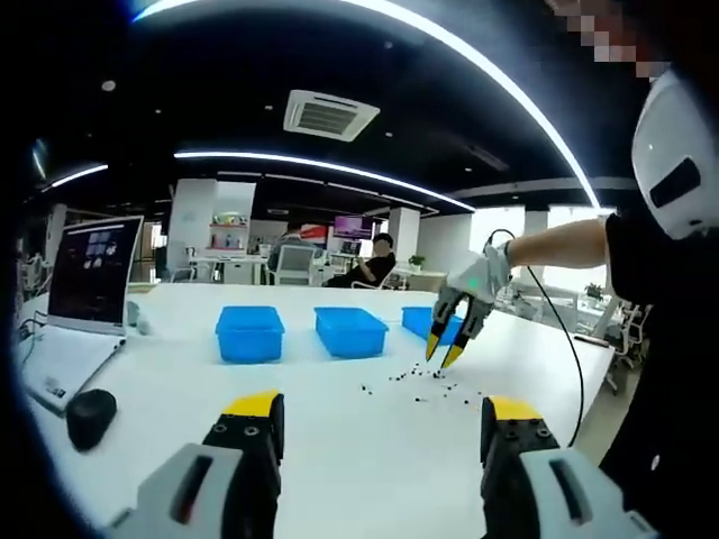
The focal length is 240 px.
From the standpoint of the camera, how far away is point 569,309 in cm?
161.2

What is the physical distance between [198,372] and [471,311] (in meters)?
0.431

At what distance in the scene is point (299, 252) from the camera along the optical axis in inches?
105.63

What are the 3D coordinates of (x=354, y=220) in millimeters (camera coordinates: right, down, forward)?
(-327, -1053, 3507)

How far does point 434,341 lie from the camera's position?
1.198ft

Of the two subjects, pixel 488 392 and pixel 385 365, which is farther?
pixel 385 365

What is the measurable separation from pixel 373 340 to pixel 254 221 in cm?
509.1

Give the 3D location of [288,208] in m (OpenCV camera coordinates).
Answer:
(-1.894, -1.755, 4.657)

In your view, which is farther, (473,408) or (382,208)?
(382,208)

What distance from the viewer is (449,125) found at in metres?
2.142

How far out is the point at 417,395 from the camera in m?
0.311

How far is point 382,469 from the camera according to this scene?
0.171 metres

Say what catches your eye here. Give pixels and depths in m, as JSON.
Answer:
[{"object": "bins", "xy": [351, 331], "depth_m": 0.419}, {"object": "tabletop", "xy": [337, 438], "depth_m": 0.209}]

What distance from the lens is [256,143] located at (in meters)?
2.694

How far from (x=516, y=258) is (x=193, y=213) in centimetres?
533.2

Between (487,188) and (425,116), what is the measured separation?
7.462ft

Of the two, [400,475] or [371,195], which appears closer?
[400,475]

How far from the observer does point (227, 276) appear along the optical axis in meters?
2.711
